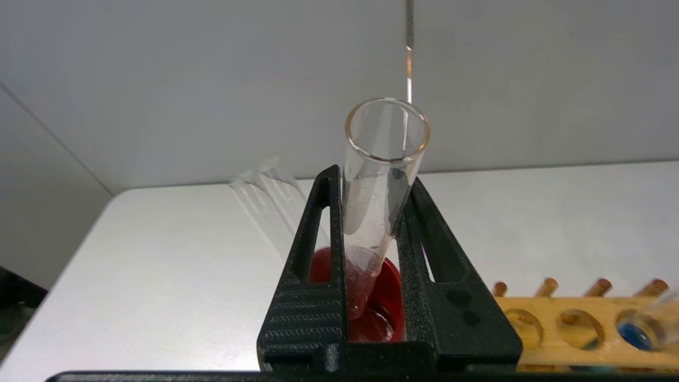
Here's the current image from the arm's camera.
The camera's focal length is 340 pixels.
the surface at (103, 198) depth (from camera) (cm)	48.4
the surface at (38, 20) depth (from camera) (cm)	28.6
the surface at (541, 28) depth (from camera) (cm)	26.0
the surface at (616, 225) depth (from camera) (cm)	31.3
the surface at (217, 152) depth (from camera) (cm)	39.3
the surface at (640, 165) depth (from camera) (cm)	35.2
